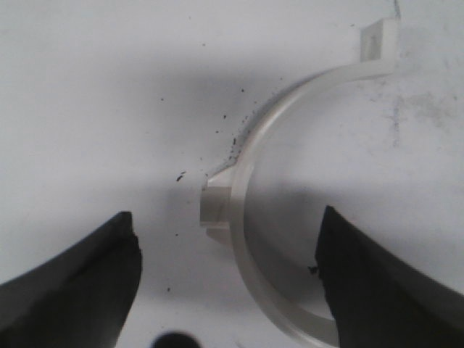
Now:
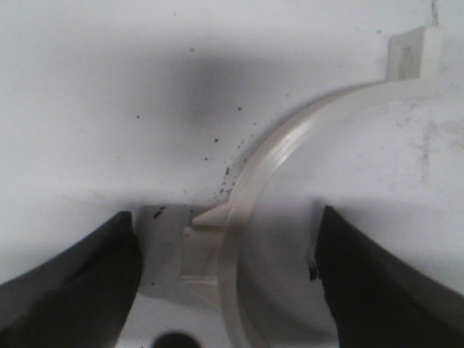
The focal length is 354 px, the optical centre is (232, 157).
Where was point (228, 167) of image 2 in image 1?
[234, 138]
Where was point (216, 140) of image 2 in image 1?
[224, 116]
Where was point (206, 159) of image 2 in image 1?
[217, 132]
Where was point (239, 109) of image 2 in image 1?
[242, 91]
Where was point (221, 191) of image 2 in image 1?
[230, 157]
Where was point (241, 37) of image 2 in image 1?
[242, 33]
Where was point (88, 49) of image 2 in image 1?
[122, 48]
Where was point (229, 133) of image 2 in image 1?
[235, 110]
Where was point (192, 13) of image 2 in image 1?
[203, 16]
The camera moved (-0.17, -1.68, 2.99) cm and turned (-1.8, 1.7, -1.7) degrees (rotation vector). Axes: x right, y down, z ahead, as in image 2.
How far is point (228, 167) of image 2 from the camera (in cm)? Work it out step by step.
Match in image 1: (234, 138)
Lens distortion: small
With the camera's turn undone = (234, 138) rotated by (1.8, -1.7, 1.7) degrees = (224, 127)
Shift in y = 127 - 167 = -40 px
Pixels from centre = 127 - 157 = -30 px
Depth = (focal length · move down - pixels from centre · move ahead) / shift = (354 · (-1.68) - (-30) · 2.99) / (-40) = (-594.72 - (-89.7)) / (-40) = -505.02 / (-40) = 12.6 cm
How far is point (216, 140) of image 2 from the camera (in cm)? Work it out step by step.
Match in image 1: (224, 116)
Lens distortion: small
With the camera's turn undone = (224, 116) rotated by (1.8, -1.7, 1.7) degrees = (215, 104)
Shift in y = 104 - 140 = -36 px
Pixels from centre = 104 - 157 = -53 px
Depth = (focal length · move down - pixels from centre · move ahead) / shift = (354 · (-1.68) - (-53) · 2.99) / (-36) = (-594.72 - (-158.47)) / (-36) = -436.25 / (-36) = 12.1 cm
